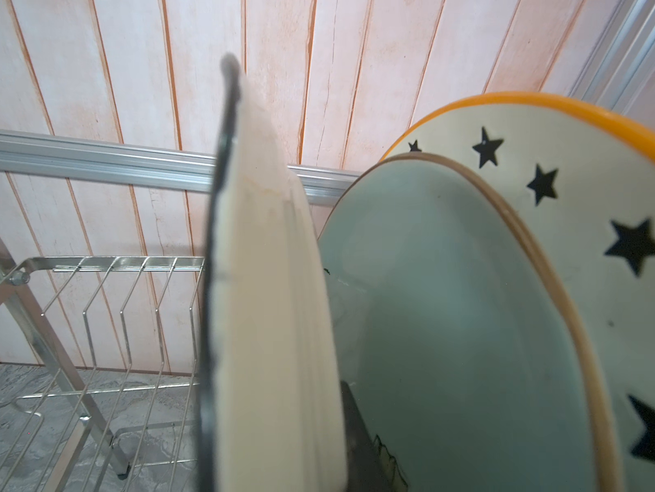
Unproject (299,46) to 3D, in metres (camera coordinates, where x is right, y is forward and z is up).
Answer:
(-0.028, 0.267, 0.184)

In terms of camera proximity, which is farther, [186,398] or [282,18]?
[186,398]

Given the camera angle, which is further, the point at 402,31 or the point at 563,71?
the point at 563,71

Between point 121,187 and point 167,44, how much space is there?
16.7 centimetres

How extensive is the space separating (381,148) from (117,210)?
1.113 ft

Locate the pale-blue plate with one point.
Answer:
[447, 319]

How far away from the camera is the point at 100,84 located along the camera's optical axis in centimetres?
26.8

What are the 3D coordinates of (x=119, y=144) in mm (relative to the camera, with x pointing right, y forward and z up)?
(-226, 282, 103)

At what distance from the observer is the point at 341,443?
0.07 m

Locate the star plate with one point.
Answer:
(638, 276)

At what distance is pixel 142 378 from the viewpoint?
0.46 meters

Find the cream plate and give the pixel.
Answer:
[268,276]

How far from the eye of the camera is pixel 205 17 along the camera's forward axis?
9.83 inches

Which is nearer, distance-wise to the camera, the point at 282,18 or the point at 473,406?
the point at 473,406

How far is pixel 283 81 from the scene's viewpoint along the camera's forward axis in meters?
0.28

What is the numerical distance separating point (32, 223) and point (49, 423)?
0.28 m

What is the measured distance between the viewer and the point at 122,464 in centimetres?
34.9

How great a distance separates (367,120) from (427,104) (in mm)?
65

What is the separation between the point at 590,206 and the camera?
79mm

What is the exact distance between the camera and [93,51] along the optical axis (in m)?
0.25
